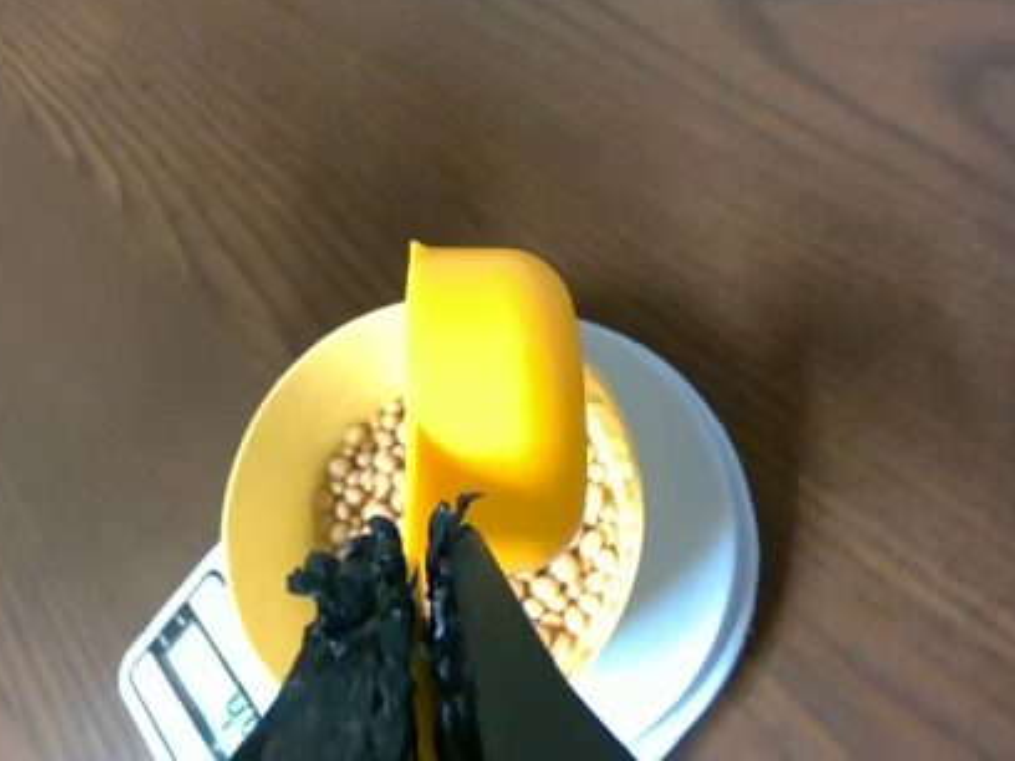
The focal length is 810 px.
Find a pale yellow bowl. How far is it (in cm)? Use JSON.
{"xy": [342, 379], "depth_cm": 25.6}
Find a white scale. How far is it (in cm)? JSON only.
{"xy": [197, 687], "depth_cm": 28.8}
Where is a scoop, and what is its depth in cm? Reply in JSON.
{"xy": [496, 438], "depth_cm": 12.8}
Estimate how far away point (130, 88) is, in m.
0.478
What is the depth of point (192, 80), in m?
0.459
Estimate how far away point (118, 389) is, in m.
0.385
